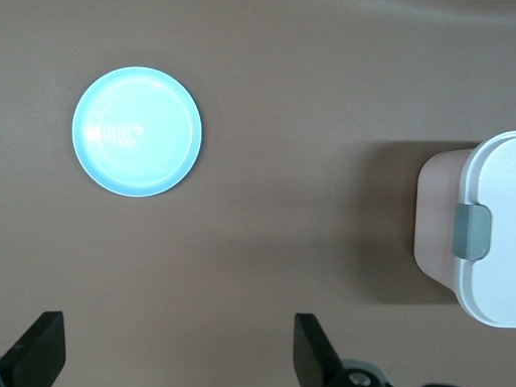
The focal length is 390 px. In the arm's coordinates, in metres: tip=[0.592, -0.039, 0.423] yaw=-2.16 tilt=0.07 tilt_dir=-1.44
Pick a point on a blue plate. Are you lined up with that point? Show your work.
Blue plate: at (136, 120)
Going straight down, the gripper lands at: (182, 217)
Gap right in the image ≈ -0.063 m
Gap up in the image ≈ 0.145 m
Image right, in the arm's axes = (cos(yaw), sin(yaw)) = (cos(-2.16), sin(-2.16)) = (-0.556, -0.831)
Image up, in the arm's axes = (-sin(yaw), cos(yaw)) = (0.831, -0.556)
Move = gap right × image right + gap up × image up = -0.063 × (-0.556, -0.831) + 0.145 × (0.831, -0.556) = (0.156, -0.028) m
Goal = tip + move = (0.592, -0.039) + (0.156, -0.028) = (0.748, -0.067) m
Distance to move = √(0.156² + (-0.028)²) = 0.158 m
Lined up (within 0.02 m)? 0.158 ≥ 0.02, so no
